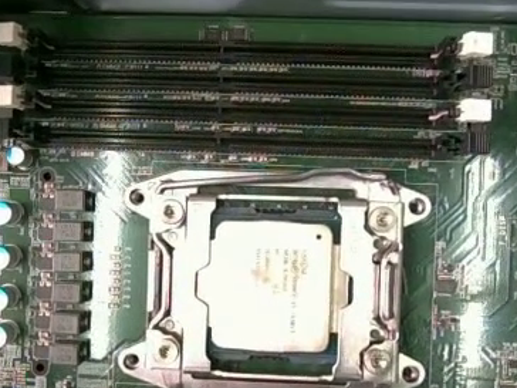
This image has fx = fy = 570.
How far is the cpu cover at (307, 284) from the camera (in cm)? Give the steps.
Real size: about 8.2 cm
Endpoints: (151, 280), (401, 287)
Size in the image = sqrt((401 - 151)^2 + (287 - 280)^2) = 250 px
Distance = focal length * real size / size in the image = 570 * 8.2 / 250 = 18.7 cm
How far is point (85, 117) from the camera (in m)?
0.193
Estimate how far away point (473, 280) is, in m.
0.188
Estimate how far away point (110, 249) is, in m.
0.193
